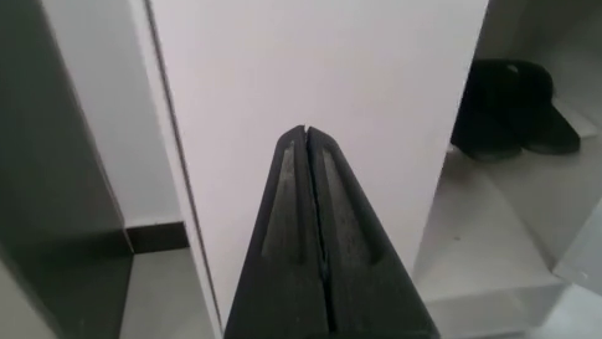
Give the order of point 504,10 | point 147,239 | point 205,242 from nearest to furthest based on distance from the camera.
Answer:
point 205,242, point 504,10, point 147,239

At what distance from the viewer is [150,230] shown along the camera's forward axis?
0.807 metres

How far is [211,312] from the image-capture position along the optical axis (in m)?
0.535

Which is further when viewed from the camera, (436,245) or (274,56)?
(436,245)

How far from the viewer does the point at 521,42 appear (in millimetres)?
661

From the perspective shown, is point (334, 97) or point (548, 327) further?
point (548, 327)

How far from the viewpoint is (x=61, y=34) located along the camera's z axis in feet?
1.817

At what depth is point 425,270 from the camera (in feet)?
2.099

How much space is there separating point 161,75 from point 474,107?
1.353 feet

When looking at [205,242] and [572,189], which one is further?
[572,189]

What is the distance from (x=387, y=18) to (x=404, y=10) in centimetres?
1.3

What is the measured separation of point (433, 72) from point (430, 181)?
0.131 m

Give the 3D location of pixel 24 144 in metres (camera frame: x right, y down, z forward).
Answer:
(-0.332, -0.030, 0.460)

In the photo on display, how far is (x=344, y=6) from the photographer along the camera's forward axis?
30.8 cm

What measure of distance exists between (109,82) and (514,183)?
0.692 meters

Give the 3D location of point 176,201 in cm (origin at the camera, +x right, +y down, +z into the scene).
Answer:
(-24.2, 6.3, 77.7)

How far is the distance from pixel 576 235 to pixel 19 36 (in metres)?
0.773

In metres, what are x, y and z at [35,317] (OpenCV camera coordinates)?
(-0.325, 0.181, 0.474)

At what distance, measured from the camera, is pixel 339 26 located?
0.318m

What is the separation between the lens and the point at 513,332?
0.710 metres

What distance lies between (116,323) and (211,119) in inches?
20.75

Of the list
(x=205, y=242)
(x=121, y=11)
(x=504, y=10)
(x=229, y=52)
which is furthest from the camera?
(x=504, y=10)

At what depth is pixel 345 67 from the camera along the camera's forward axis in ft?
1.119
